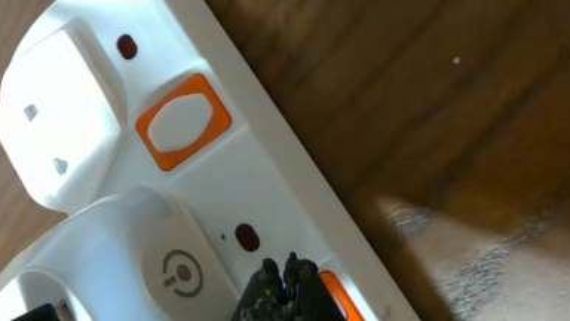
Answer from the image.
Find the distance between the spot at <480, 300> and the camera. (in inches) around 4.4 in
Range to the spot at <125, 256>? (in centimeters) around 8.7 cm
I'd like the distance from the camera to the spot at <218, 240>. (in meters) around 0.110 m
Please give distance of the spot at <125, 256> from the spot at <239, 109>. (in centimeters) around 4.2 cm
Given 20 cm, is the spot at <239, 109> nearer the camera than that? yes
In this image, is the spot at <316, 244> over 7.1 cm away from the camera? yes
